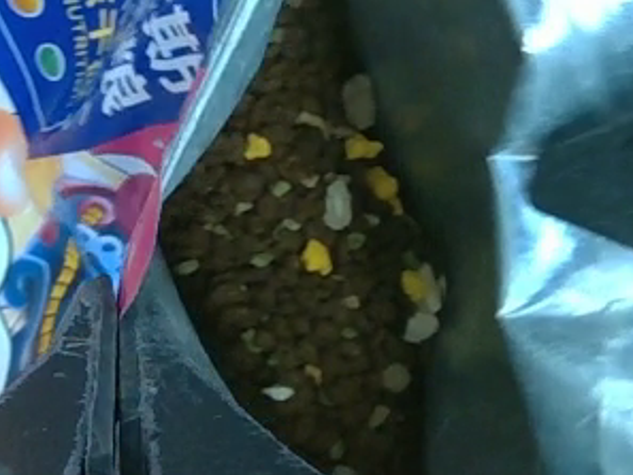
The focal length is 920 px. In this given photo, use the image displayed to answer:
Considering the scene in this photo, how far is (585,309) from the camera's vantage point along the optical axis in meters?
0.200

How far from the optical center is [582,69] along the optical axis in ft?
0.607

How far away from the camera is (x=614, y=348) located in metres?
0.201

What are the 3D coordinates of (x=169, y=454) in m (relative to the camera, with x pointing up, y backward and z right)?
(-0.020, -0.083, -0.013)

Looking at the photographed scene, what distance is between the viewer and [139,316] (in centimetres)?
13.0

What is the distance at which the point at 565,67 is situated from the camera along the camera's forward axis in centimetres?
18.4

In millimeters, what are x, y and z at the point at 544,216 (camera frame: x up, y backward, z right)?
(4, -193, 43)

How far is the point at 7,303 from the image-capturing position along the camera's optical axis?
0.293m

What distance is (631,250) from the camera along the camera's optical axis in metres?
0.185

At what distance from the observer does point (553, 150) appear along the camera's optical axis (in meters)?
0.186

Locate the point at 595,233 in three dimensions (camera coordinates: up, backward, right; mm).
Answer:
(1, -187, 51)

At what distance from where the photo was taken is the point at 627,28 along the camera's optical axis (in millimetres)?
183
